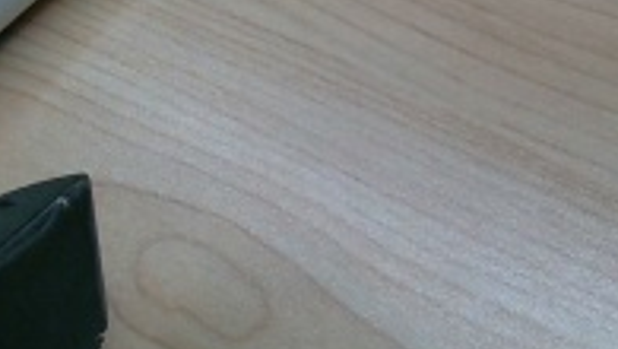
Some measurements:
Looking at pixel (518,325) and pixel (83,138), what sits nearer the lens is pixel (518,325).
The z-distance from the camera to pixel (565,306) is 10.2 centimetres.
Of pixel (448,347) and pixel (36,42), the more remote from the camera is pixel (36,42).
